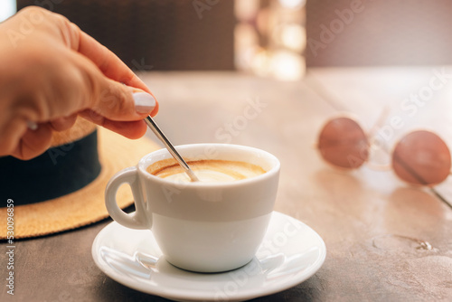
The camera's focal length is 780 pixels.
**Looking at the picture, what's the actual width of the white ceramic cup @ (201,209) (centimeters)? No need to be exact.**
8 cm wide.

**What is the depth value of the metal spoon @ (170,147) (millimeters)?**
514 mm.

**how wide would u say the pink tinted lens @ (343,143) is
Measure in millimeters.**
Somewhere near 49 mm.

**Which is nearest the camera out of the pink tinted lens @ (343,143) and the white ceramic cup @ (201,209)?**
The white ceramic cup is nearer.

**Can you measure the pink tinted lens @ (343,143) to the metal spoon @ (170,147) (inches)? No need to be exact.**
Roughly 10 in in a straight line.

